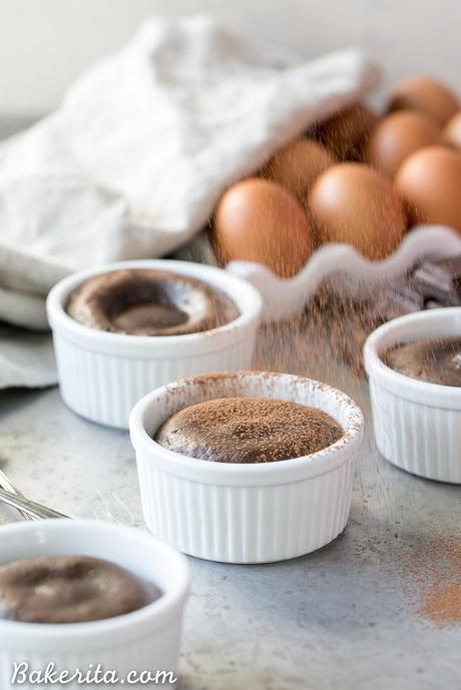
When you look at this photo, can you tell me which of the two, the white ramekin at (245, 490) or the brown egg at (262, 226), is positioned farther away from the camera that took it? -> brown egg
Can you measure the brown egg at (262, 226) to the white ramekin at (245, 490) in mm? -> 227
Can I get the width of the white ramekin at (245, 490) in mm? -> 77
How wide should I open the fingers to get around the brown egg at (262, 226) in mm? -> 40
